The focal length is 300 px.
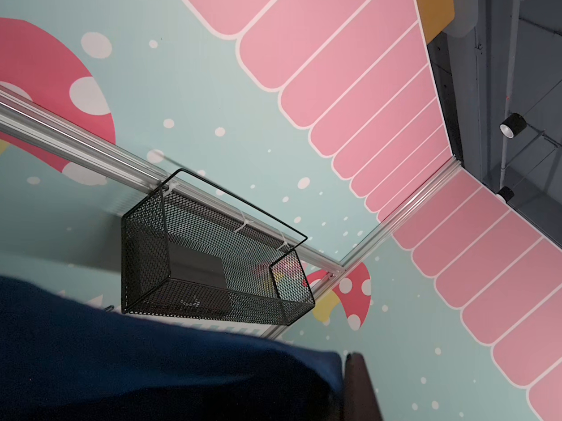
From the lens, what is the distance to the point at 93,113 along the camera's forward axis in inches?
17.00

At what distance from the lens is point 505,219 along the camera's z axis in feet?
2.441

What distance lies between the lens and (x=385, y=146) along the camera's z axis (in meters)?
0.720

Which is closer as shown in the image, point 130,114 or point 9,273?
point 130,114

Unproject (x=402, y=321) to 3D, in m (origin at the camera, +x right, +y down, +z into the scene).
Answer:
(0.356, 0.304, 0.830)

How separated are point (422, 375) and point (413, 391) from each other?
0.148 feet

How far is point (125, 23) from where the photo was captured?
1.237ft

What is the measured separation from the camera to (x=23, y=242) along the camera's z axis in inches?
20.15

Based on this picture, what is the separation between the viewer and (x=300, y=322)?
1030mm

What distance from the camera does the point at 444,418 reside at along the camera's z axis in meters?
0.698

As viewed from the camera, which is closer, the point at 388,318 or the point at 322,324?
the point at 388,318

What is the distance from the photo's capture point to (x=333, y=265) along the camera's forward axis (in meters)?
0.923

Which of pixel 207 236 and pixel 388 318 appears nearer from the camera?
pixel 207 236

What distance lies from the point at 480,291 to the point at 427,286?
139 millimetres

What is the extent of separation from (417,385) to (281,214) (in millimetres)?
561

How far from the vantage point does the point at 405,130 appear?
2.341ft

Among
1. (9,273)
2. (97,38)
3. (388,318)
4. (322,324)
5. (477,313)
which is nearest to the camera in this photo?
(97,38)

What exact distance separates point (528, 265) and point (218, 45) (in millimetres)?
841

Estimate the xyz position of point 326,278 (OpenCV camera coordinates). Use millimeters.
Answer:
(160, 212, 999)

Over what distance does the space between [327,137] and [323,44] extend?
17.9cm

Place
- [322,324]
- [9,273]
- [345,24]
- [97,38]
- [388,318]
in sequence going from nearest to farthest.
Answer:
[97,38], [345,24], [9,273], [388,318], [322,324]

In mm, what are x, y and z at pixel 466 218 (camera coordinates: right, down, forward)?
(556, 23, 810)

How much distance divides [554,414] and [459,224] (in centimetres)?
46.5
